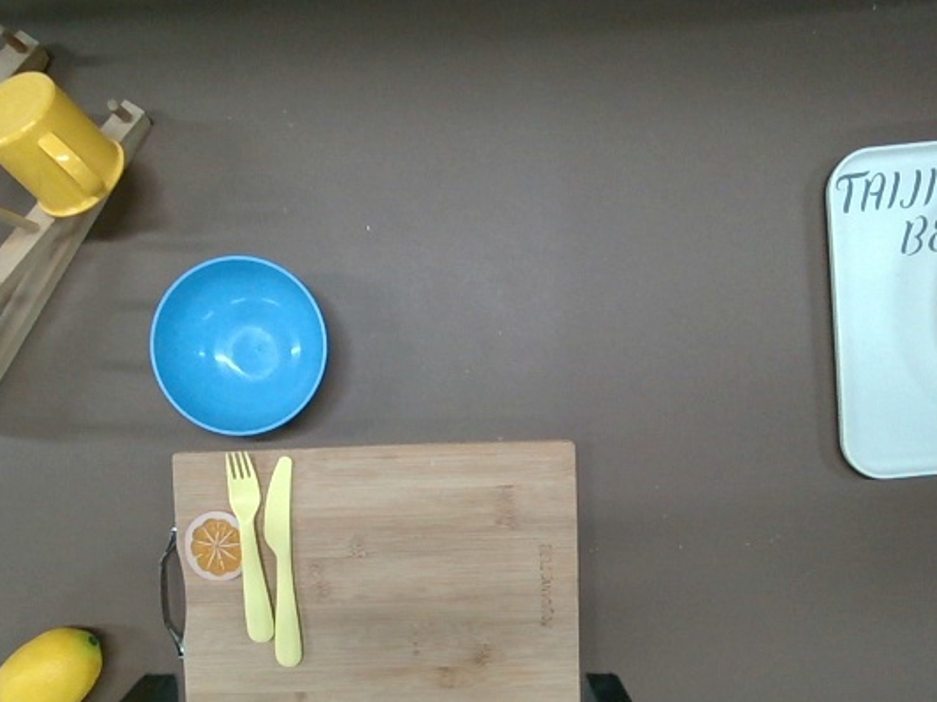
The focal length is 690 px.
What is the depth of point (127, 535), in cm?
57.7
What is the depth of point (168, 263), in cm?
56.4
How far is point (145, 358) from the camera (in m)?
0.569
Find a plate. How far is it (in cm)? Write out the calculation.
Position in the image: (237, 336)
Endpoints: (238, 256), (238, 434)
Apparent size = 434 - 256 = 178 px
Actual size ≈ 13.4 cm
Depth = focal length × actual size / apparent size = 690 × 13.4 / 178 = 51.9 cm
